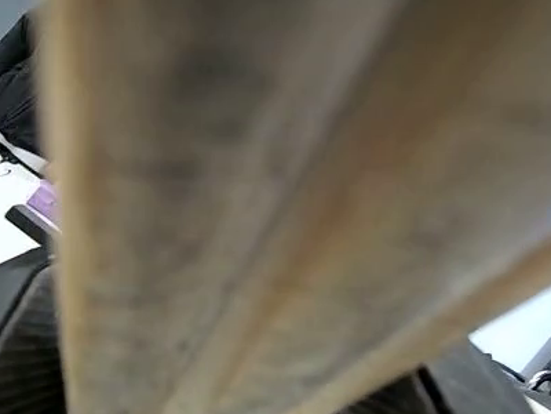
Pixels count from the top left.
depth to pixel (39, 273) (m): 0.064
depth to pixel (455, 229) (m): 0.054
depth to pixel (362, 282) (m): 0.055
